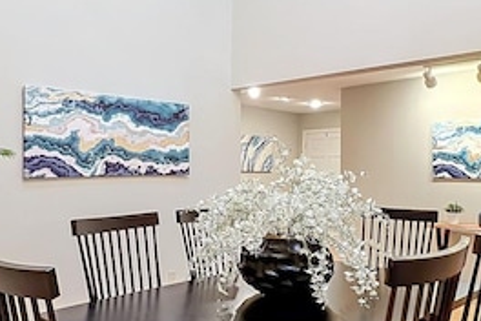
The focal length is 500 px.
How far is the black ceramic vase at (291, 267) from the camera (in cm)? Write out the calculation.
Opposite edges: (238, 267), (333, 267)
Real size ≈ 37.6 cm
Size in the image = 333 − 238 = 95 px
Depth = focal length × real size / size in the image = 500 × 37.6 / 95 = 197.9 cm
